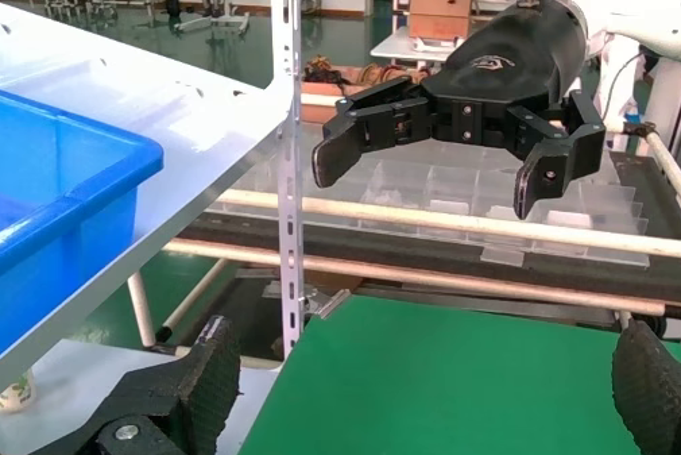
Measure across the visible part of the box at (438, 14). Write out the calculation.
Actual size ~ 36.3 cm
Endpoints: (409, 14), (469, 16)
Apparent size = sqrt((469 - 409)**2 + (16 - 14)**2) = 60 px
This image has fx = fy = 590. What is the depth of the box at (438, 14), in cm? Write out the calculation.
Depth = focal length * actual size / apparent size = 590 * 36.3 / 60 = 356.9 cm
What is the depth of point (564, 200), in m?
1.090
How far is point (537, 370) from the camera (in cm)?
71.1
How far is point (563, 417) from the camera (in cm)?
64.7
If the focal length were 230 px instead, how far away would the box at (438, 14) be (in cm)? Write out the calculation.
Depth = focal length * actual size / apparent size = 230 * 36.3 / 60 = 139.2 cm
